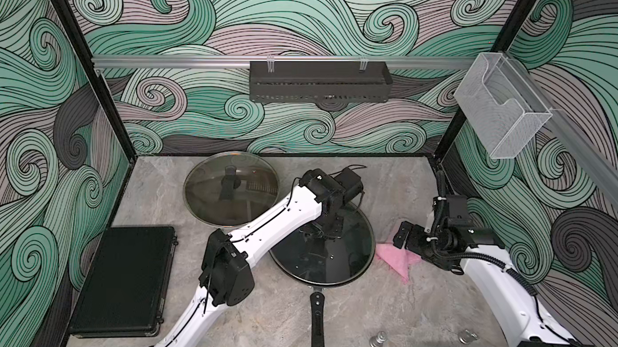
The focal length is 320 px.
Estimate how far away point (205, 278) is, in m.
0.603
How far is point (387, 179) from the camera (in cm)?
116.8
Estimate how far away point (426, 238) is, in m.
0.641
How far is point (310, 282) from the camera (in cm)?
81.9
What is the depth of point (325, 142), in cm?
124.6
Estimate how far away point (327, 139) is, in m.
1.233
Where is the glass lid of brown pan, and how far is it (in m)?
(223, 189), 0.914 m
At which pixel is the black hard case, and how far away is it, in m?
(130, 267), 0.888 m
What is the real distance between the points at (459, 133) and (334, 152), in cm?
44.3
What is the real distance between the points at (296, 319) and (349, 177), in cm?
41.3
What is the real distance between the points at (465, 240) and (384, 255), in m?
0.371
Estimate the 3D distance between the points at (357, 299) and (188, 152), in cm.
81.5
